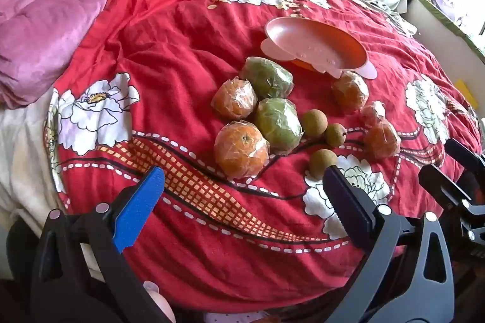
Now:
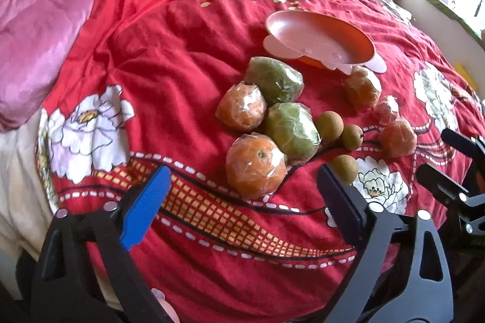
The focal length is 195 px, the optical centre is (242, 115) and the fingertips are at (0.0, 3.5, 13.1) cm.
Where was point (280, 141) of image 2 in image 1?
[265, 130]
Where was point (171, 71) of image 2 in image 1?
[175, 63]
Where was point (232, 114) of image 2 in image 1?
[225, 103]
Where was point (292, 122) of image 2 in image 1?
[277, 114]
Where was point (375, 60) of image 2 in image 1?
[366, 67]
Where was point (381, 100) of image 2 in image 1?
[368, 104]
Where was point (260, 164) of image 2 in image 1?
[244, 145]
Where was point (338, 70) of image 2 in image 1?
[327, 73]
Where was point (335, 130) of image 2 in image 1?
[319, 127]
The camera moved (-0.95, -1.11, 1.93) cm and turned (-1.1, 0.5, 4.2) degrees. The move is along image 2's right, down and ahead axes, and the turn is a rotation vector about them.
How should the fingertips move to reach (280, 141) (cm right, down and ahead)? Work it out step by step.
Match in image 1: (265, 130)
Lens distortion: small
Without the rotation = (265, 130) rotated by (1.1, -0.5, -4.2) degrees = (264, 125)
Shift in x = 264 − 280 = -16 px
Pixels from centre = 264 − 242 = 22 px
Depth = (focal length × move right − pixels from centre × move ahead) / shift = (195 × (-0.95) − 22 × 1.93) / (-16) = (-185.25 − 42.46) / (-16) = -227.71 / (-16) = 14.2 cm
Right of the camera = (x − centre x) × depth / focal length = (280 − 242) × 14.2 / 195 = 2.8 cm
Down from the camera = (y − centre y) × depth / focal length = (141 − 115) × 14.2 / 195 = 1.9 cm
From the fingertips = (right, down, depth) − fingertips = (2.8, 1.9, 14.2) − (0.0, 3.5, 13.1) = (2.8, -1.6, 1.1) cm
Would closing now pinch that exact spot? maybe
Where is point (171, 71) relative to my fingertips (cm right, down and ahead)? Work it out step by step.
Match in image 1: (175, 63)
Lens distortion: small
Without the rotation = (175, 63) rotated by (1.1, -0.5, -4.2) degrees = (169, 64)
Shift in y = 64 − 71 = -7 px, too small to triangulate
Depth ≈ 17.6 cm
Right of the camera ≈ -6.8 cm
Down from the camera ≈ -4.3 cm
From the fingertips = (right, down, depth) − fingertips = (-6.8, -4.3, 17.6) − (0.0, 3.5, 13.1) = (-6.8, -7.8, 4.5) cm
Would closing now pinch that exact spot? no
